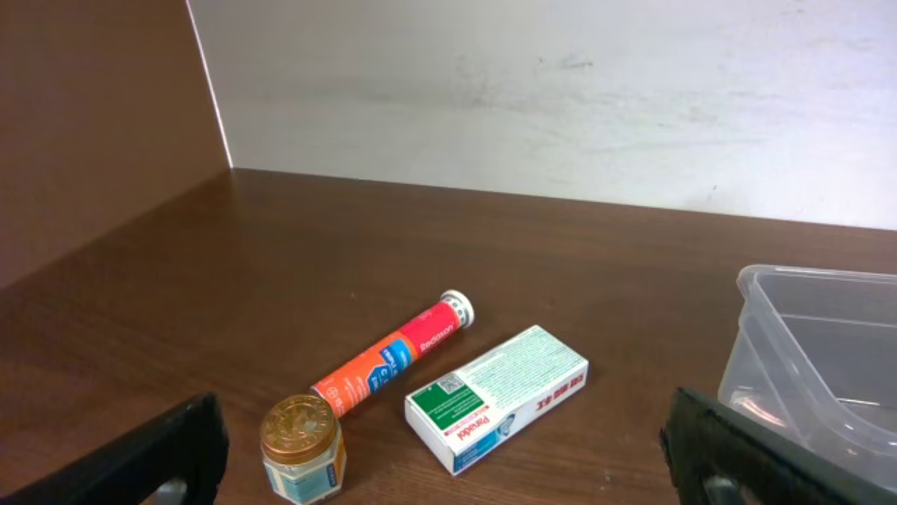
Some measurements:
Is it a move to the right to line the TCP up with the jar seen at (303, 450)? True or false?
false
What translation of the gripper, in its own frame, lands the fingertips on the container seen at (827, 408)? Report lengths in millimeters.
Move the gripper 159 millimeters right, 69 millimeters down and 71 millimeters forward.
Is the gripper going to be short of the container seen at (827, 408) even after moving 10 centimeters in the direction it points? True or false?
false
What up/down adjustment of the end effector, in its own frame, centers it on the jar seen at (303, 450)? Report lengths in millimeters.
The TCP, moving up or down in gripper coordinates to center on the jar seen at (303, 450), needs to go 118 millimeters down.
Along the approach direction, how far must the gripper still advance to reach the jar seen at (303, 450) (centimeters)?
9.1 centimeters along the approach axis.
